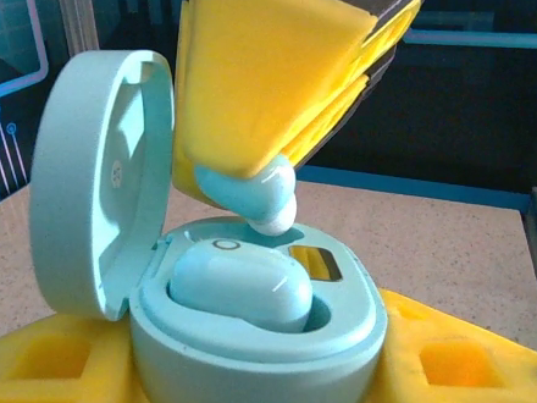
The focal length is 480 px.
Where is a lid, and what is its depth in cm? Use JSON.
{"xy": [92, 243], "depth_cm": 5.6}
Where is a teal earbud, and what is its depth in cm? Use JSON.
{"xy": [263, 199], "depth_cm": 9.1}
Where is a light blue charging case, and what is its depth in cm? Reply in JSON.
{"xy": [221, 376], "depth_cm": 5.6}
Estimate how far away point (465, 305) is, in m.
0.464
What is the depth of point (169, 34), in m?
0.779
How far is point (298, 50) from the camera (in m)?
0.084
